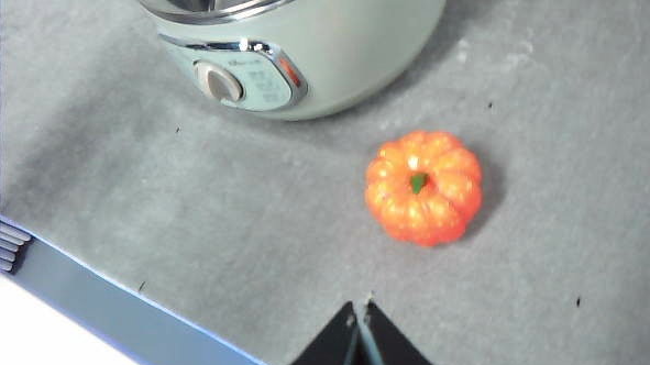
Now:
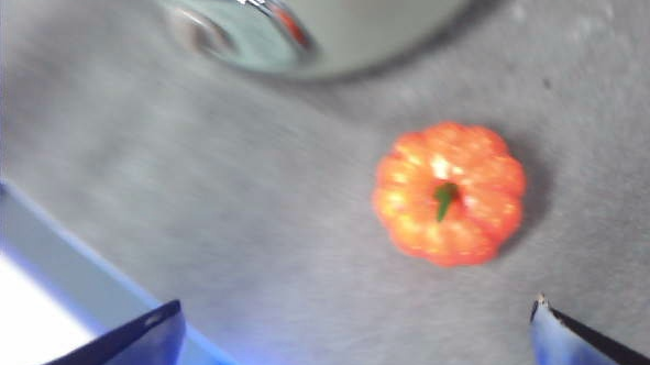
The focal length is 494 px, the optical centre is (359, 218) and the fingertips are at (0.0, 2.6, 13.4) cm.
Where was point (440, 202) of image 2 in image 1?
[416, 186]
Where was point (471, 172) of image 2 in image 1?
[437, 161]
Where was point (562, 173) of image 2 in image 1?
[510, 167]
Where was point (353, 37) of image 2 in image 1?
[339, 77]
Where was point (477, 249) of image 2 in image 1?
[449, 219]
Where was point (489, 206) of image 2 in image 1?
[454, 184]
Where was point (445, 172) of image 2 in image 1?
[417, 163]
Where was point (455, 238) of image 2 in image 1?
[431, 212]
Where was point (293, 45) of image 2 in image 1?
[290, 85]
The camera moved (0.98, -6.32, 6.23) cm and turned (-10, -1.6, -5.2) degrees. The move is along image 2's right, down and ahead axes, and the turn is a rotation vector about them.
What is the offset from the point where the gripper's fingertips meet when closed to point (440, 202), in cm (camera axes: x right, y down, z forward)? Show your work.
Same point in image 1: (416, 186)
Lens distortion: small
With the camera's turn undone = (416, 186) rotated by (10, 1.6, 5.2) degrees = (438, 104)
Parallax in y = 104 − 202 = -98 px
Pixels from centre = 104 − 218 = -114 px
Depth = (focal length × move down − pixels from centre × move ahead) / parallax = (494 × (-6.32) − (-114) × 6.23) / (-98) = (-3122.08 − (-710.22)) / (-98) = -2411.86 / (-98) = 24.6 cm
Right of the camera = (x − centre x) × depth / focal length = (440 − 359) × 24.6 / 494 = 4.0 cm
Down from the camera = (y − centre y) × depth / focal length = (202 − 218) × 24.6 / 494 = -0.8 cm
Offset = (right, down, depth) − fingertips = (4.0, -0.8, 24.6) − (0.0, 2.6, 13.4) = (4.0, -3.4, 11.2) cm
Would the fingertips close on that exact spot? no
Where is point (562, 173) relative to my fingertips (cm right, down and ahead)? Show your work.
Same point in image 1: (510, 167)
Lens distortion: small
With the camera's turn undone = (510, 167) rotated by (10, 1.6, 5.2) degrees = (539, 92)
Parallax in y = 92 − 173 = -81 px
Pixels from centre = 92 − 218 = -126 px
Depth = (focal length × move down − pixels from centre × move ahead) / parallax = (494 × (-6.32) − (-126) × 6.23) / (-81) = (-3122.08 − (-784.98)) / (-81) = -2337.1 / (-81) = 28.9 cm
Right of the camera = (x − centre x) × depth / focal length = (562 − 359) × 28.9 / 494 = 11.9 cm
Down from the camera = (y − centre y) × depth / focal length = (173 − 218) × 28.9 / 494 = -2.6 cm
Offset = (right, down, depth) − fingertips = (11.9, -2.6, 28.9) − (0.0, 2.6, 13.4) = (11.9, -5.2, 15.5) cm
Would the fingertips close on that exact spot? no
